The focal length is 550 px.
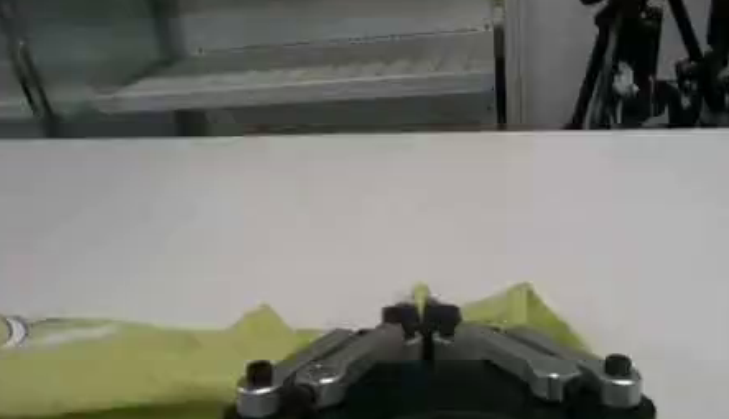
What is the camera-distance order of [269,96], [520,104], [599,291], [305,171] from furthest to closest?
1. [520,104]
2. [269,96]
3. [305,171]
4. [599,291]

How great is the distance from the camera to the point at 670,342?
0.862ft

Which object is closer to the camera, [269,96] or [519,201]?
[519,201]

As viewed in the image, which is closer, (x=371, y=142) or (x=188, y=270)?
(x=188, y=270)

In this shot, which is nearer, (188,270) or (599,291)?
(599,291)

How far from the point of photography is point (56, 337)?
13.77 inches

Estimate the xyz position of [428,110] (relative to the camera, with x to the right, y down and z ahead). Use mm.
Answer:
(168, -255, 1400)

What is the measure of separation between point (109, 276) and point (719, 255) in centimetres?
41.7

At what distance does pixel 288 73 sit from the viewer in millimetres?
1201

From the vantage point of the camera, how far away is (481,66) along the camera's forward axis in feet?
3.390

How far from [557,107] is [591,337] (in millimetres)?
1216

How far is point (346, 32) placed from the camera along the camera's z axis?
1406 millimetres

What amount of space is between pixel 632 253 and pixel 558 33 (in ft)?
3.715

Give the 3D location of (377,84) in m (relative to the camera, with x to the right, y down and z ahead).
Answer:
(0.027, -0.239, 1.042)

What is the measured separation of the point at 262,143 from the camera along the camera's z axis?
0.614m

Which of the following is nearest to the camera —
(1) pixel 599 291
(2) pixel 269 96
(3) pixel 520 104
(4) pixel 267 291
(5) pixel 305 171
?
(1) pixel 599 291

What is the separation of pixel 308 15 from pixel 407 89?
1.723 ft

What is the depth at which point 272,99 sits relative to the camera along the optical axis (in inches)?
44.41

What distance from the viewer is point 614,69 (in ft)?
3.242

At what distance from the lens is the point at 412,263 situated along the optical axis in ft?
1.193

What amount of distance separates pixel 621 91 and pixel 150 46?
1179mm

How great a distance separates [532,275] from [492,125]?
3.523 feet

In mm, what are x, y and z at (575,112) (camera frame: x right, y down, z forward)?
(509, -234, 1275)
